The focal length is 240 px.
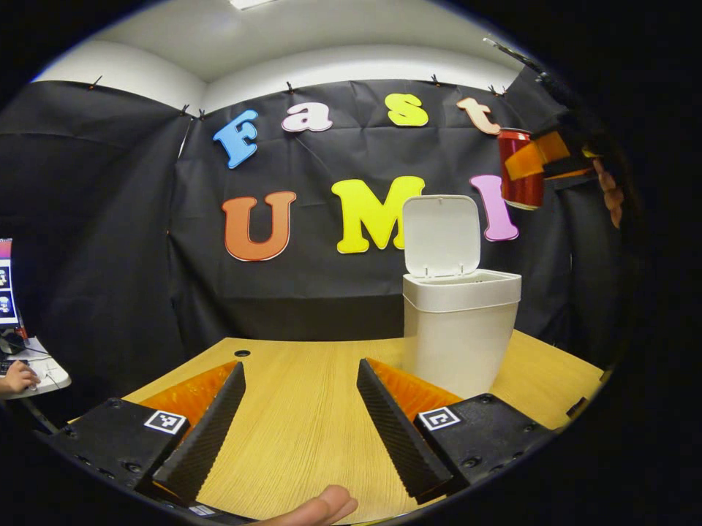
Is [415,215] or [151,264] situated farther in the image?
[151,264]

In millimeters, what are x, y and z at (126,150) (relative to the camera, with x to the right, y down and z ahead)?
(-780, -493, 448)

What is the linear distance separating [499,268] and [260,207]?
2.943 feet

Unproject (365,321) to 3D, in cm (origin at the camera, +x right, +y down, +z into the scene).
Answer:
(5.2, 20.7, 71.0)

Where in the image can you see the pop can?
(523, 192)

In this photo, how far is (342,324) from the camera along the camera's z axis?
0.71m

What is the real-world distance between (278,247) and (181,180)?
1.787 ft

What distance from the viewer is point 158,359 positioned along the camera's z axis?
1.855ft

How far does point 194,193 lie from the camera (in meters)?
0.72

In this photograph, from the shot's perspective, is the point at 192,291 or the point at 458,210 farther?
the point at 192,291

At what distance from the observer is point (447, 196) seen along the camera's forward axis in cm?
43.6

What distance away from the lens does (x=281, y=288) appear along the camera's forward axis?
72.9 cm

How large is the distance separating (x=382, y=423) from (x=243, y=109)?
120.8cm

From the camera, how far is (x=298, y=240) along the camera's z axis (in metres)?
0.75

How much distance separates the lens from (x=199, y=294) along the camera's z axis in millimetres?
716

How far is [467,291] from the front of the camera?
31.0cm

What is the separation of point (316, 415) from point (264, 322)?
483mm

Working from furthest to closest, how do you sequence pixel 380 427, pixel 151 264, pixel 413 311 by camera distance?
pixel 151 264 > pixel 413 311 > pixel 380 427

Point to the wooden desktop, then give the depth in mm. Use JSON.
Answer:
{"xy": [306, 438], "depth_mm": 248}
